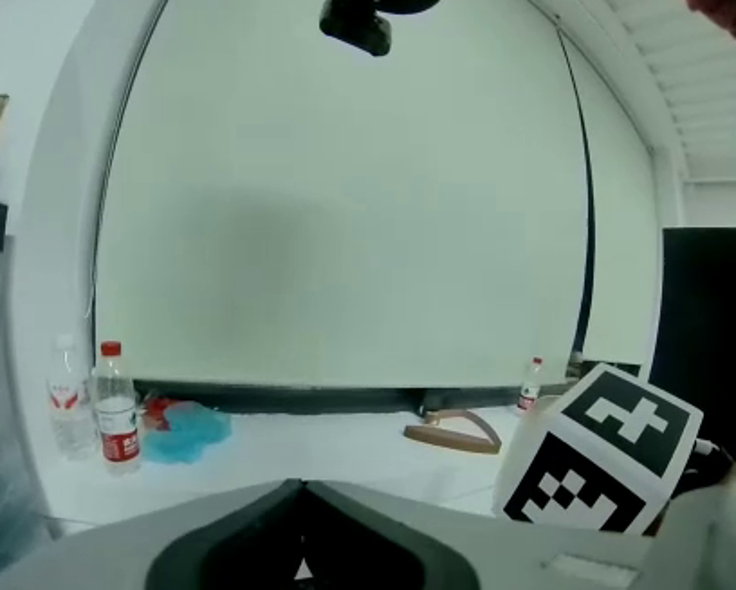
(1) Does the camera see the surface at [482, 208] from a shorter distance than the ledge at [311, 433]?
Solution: No.
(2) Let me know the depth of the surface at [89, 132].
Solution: 30.3 cm.
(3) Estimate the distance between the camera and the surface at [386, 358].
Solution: 68.1 cm.
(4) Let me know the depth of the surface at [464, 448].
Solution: 63.3 cm.
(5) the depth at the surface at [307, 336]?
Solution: 58.5 cm.
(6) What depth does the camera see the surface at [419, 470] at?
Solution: 51.4 cm.
